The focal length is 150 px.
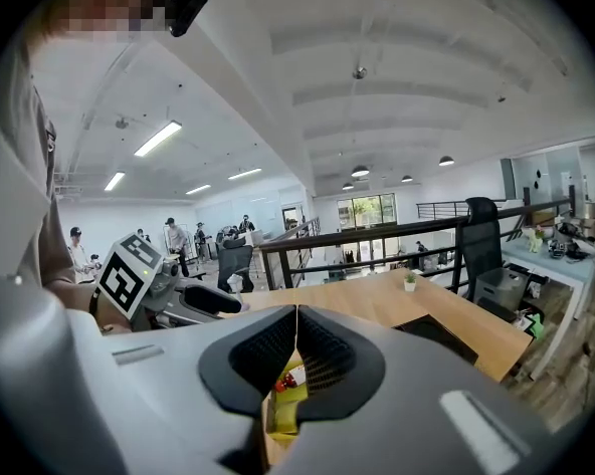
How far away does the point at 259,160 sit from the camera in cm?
544.1

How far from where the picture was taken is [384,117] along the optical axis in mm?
3291

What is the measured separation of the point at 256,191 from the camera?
568.1 cm

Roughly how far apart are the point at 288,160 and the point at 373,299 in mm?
2720

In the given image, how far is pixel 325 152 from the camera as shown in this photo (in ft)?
16.812

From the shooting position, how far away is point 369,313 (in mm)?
544

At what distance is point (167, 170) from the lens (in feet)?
14.023

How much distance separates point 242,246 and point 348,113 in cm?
413.0

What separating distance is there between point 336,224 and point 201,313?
682.3 cm

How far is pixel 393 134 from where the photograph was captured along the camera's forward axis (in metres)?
3.998

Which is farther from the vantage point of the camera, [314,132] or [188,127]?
[314,132]

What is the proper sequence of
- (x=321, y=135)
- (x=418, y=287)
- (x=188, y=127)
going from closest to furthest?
1. (x=418, y=287)
2. (x=188, y=127)
3. (x=321, y=135)

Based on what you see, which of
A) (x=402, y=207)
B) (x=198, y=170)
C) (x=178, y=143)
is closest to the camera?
(x=178, y=143)

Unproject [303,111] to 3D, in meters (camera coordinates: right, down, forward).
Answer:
(0.125, -3.053, 3.054)

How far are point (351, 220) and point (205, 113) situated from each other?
639.3cm

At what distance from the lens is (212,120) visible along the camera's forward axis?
2.733m

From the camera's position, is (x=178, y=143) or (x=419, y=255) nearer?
(x=419, y=255)

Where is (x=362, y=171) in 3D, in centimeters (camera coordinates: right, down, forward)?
(185.8, -190.5, 394.4)

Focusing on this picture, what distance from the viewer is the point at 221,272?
189.1 cm

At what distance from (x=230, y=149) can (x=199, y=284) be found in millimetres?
5422

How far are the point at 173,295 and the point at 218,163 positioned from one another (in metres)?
6.252

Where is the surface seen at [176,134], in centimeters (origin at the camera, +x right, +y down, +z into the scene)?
(-303.4, -256.7, 274.0)

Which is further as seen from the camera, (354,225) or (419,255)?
(354,225)
